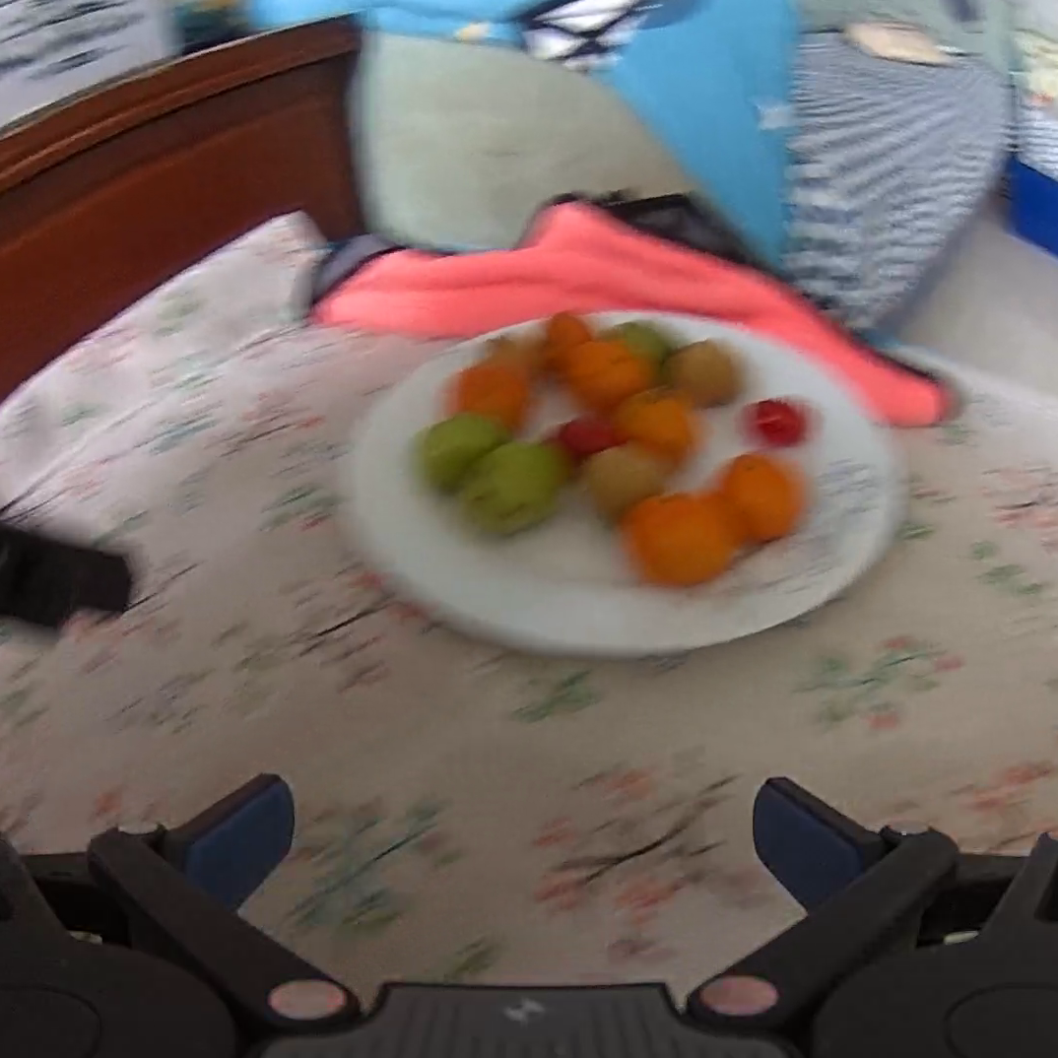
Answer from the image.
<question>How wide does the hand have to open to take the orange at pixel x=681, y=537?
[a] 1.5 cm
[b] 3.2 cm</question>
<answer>b</answer>
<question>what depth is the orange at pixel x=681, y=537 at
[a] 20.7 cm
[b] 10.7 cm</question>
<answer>a</answer>
